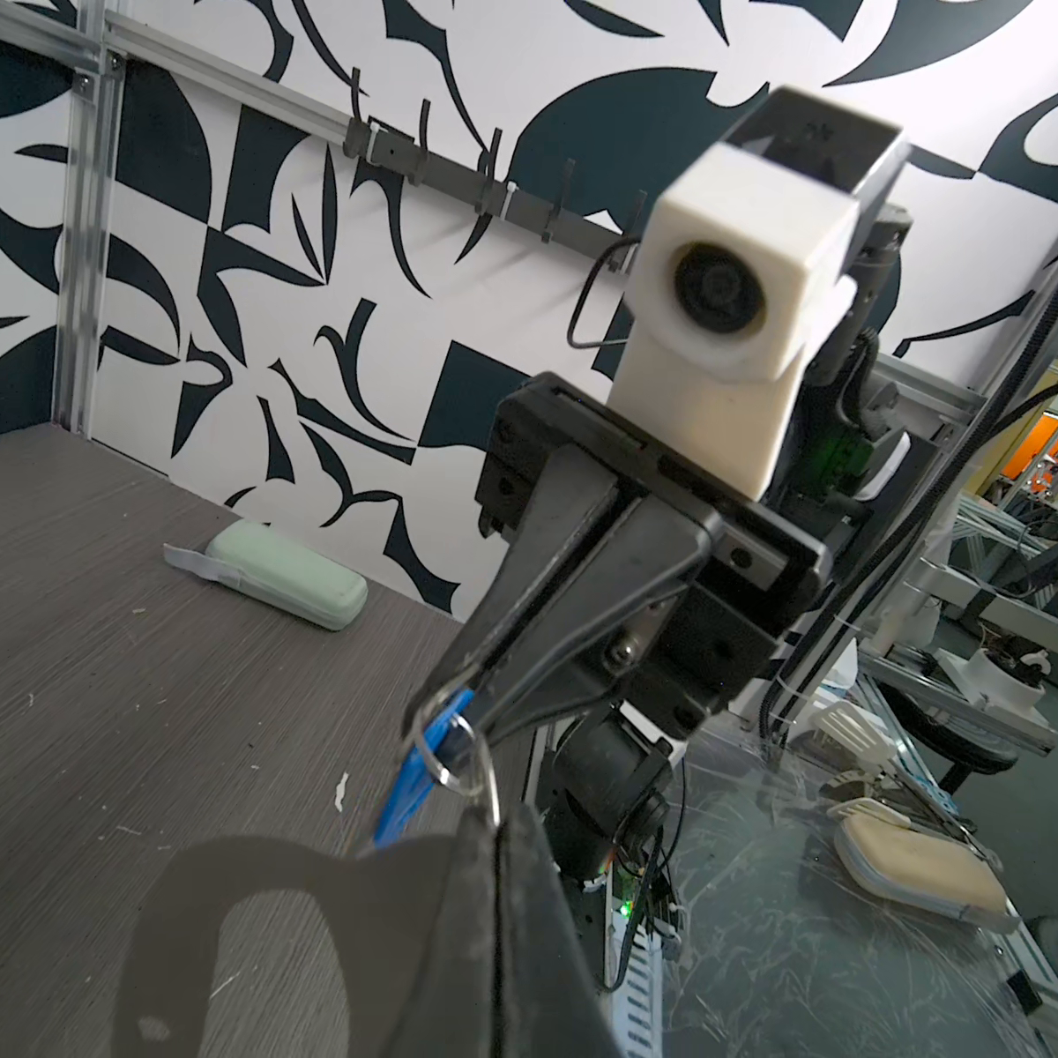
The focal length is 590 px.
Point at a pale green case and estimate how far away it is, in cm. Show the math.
Location: (253, 560)
Edges: (210, 542), (363, 604)
Span in pixels = sqrt((363 - 210)^2 + (604 - 542)^2) = 165 px
True span ≈ 17.6 cm
Distance from the camera = focal length * true span / span in pixels = 590 * 17.6 / 165 = 62.9 cm
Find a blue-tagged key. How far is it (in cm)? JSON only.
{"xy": [412, 787], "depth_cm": 12.2}
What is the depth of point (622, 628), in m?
0.164
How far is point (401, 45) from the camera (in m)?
0.616
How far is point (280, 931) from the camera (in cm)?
38.9
